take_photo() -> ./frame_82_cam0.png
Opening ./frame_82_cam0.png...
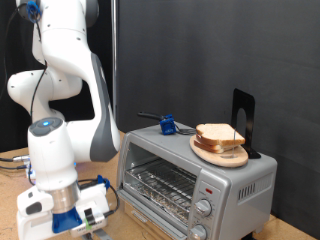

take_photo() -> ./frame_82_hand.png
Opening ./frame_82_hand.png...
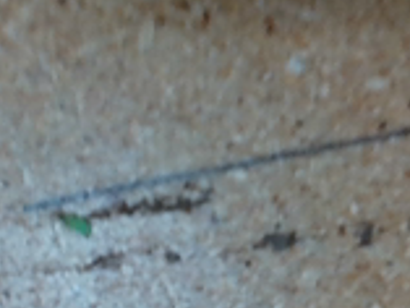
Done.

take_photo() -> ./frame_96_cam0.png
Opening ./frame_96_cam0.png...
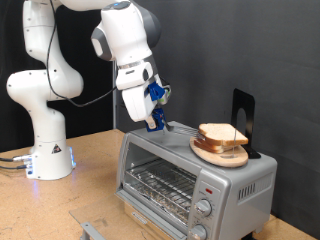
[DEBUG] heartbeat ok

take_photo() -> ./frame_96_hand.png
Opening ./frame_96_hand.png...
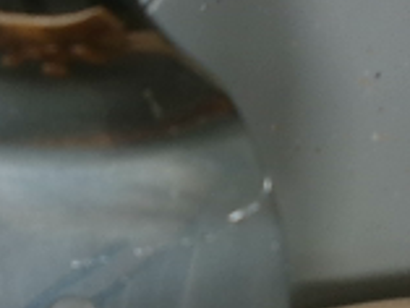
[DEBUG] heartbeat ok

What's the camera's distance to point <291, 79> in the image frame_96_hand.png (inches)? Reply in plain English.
Close to 5 in.
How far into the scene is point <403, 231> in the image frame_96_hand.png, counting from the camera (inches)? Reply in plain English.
The camera is 6 in from point <403, 231> in the image frame_96_hand.png.
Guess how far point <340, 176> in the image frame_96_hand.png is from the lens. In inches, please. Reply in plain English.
5 in.
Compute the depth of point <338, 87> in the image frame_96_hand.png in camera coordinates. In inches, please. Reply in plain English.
Estimated at 5 in.
